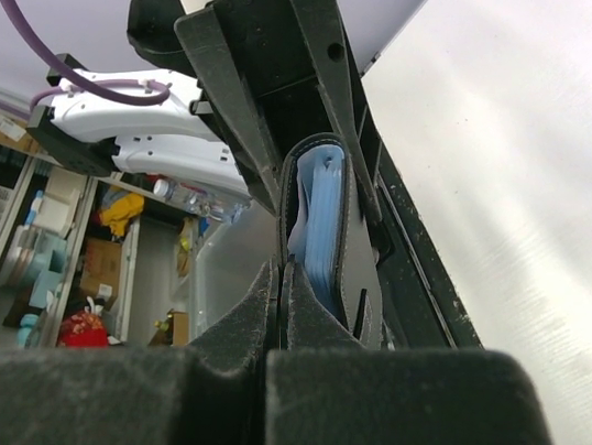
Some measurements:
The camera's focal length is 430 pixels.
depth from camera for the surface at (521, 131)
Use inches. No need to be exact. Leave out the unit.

17

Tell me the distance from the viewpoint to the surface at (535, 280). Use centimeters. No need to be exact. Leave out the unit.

38

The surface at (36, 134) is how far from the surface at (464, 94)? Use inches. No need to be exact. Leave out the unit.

19

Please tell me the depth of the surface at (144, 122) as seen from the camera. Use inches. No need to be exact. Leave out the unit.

16

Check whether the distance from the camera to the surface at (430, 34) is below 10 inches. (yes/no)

no

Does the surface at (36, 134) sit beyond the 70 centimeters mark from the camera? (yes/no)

no

